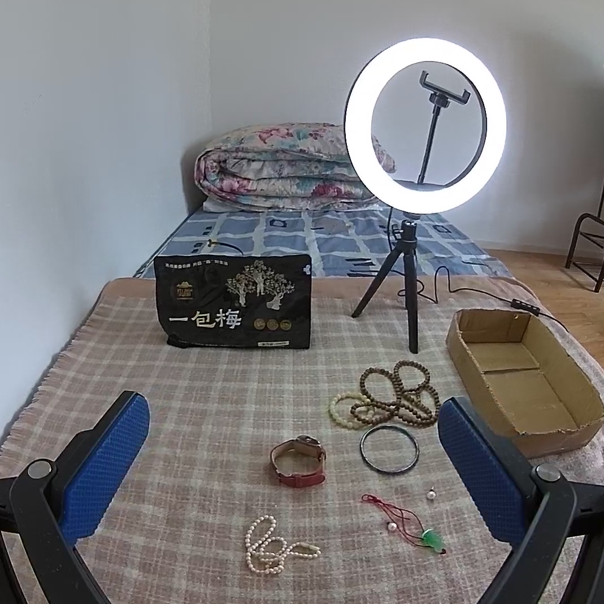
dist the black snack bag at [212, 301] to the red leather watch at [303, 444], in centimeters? about 25.5cm
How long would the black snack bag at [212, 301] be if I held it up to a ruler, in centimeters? about 23.3cm
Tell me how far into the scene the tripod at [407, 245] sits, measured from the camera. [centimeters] about 51.6cm
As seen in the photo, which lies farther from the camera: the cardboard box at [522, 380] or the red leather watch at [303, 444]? the cardboard box
